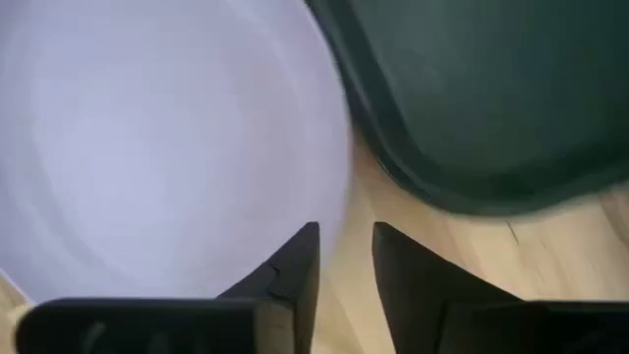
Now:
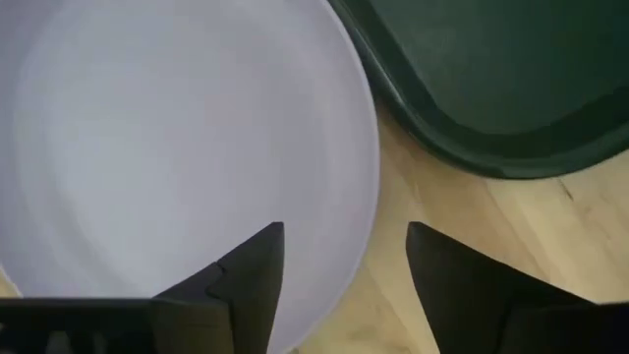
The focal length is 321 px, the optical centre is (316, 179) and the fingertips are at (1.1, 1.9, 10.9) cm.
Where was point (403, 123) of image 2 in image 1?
[374, 149]
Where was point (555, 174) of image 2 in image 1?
[504, 215]
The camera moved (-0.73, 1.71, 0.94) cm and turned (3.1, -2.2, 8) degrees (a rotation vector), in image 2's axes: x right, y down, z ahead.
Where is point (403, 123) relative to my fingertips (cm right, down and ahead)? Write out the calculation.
Match in image 1: (374, 149)
Lens distortion: small
Without the rotation = (374, 149) rotated by (-3.1, 2.2, -8) degrees = (383, 158)
Shift in y = 158 - 123 = 35 px
Pixels from centre = 158 - 179 = -21 px
Depth = (focal length * move down - pixels from centre * move ahead) / shift = (321 * 1.71 - (-21) * 0.94) / 35 = (548.91 - (-19.74)) / 35 = 568.65 / 35 = 16.2 cm
Right of the camera = (x - centre x) * depth / focal length = (403 - 316) * 16.2 / 321 = 4.4 cm
Down from the camera = (y - centre y) * depth / focal length = (123 - 179) * 16.2 / 321 = -2.8 cm
From the fingertips = (right, down, depth) - fingertips = (4.4, -2.8, 16.2) - (1.1, 1.9, 10.9) = (3.3, -4.7, 5.3) cm
If I closed now, would that point be between the fingertips? no
